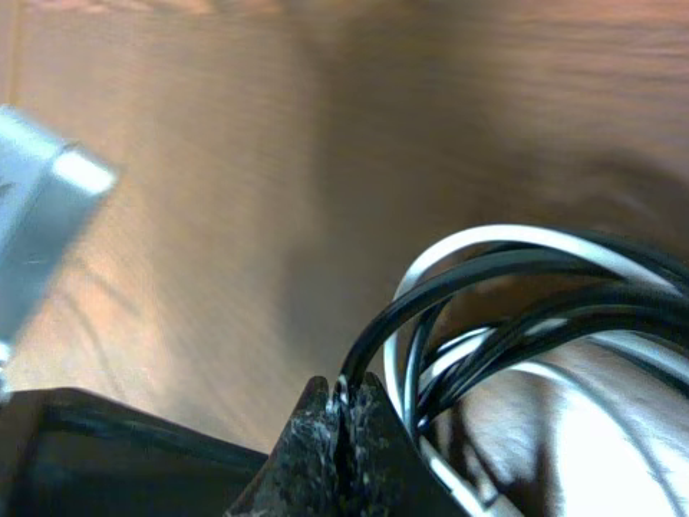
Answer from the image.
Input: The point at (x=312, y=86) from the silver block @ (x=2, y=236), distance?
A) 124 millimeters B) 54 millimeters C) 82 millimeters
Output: A
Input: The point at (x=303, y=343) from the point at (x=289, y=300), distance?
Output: 19 millimeters
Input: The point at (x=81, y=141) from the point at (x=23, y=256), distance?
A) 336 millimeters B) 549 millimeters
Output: A
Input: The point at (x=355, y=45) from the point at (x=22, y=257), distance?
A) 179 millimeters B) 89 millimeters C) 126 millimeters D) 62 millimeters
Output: C
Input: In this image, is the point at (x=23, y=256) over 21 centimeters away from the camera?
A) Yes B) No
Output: B
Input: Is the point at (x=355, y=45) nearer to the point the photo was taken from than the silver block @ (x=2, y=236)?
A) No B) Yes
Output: A
